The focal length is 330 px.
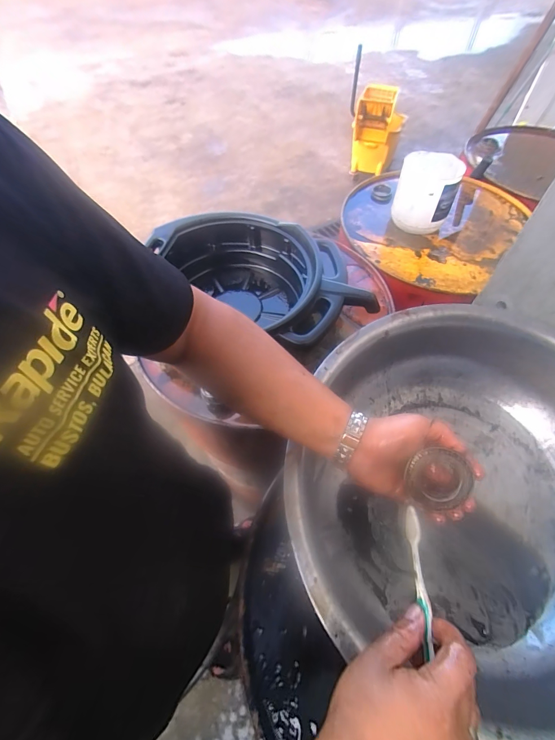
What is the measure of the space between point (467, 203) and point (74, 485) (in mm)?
1226

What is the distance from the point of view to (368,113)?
1943 mm

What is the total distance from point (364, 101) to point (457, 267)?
1.740 m

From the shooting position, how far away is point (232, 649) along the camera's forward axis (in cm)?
105.6

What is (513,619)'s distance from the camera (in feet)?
1.405

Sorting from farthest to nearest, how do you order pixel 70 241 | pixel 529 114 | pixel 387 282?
pixel 529 114 > pixel 387 282 > pixel 70 241

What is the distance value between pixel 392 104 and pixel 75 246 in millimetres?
2431

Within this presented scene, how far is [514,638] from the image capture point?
418 mm

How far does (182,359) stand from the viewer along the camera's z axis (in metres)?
0.394

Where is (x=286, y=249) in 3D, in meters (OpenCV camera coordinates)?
(0.024, -0.287, 0.757)

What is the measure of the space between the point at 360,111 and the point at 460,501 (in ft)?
7.961

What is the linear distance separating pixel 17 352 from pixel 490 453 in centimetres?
62.1

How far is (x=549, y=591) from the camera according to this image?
1.446ft

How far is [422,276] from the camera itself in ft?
2.588

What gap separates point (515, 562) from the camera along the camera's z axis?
46.2 cm

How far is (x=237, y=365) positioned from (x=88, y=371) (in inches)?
6.93

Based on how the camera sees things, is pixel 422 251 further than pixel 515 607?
Yes

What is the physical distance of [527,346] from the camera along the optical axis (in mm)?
480

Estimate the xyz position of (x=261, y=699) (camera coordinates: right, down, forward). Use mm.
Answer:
(-17, 403, 421)

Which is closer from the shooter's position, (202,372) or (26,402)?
(26,402)

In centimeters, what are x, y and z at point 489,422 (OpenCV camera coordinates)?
(37.3, 8.9, 54.8)

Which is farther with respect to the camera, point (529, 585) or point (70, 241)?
point (529, 585)

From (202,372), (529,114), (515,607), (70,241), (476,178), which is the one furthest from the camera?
(529,114)
